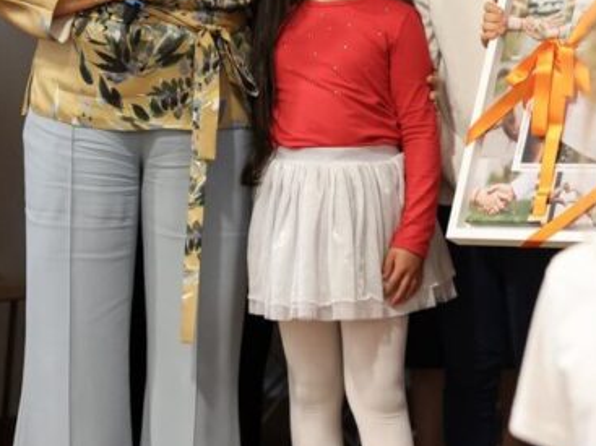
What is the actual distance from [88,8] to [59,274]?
50 centimetres

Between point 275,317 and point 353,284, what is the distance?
160mm

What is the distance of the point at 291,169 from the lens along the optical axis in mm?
4078

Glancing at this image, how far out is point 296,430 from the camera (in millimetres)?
4193

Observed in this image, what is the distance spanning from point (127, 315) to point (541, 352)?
2.24m

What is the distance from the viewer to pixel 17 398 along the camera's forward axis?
620 centimetres

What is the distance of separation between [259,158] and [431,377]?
3.04ft

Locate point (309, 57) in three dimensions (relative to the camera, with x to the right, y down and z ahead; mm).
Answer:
(21, -307, 4087)

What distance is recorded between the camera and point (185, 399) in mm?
4207

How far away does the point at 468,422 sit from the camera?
4.27 metres

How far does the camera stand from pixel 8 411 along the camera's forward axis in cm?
610

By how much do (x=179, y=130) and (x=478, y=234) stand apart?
0.73 metres

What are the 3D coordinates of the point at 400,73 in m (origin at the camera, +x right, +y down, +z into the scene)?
(0.19, -0.28, 4.10)

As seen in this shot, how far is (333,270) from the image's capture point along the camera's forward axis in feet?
13.2

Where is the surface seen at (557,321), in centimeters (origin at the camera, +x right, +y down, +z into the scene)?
(24, 9, 206)

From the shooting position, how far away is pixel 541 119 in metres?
3.72

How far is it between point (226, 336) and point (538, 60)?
2.88 ft

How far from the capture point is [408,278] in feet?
13.2
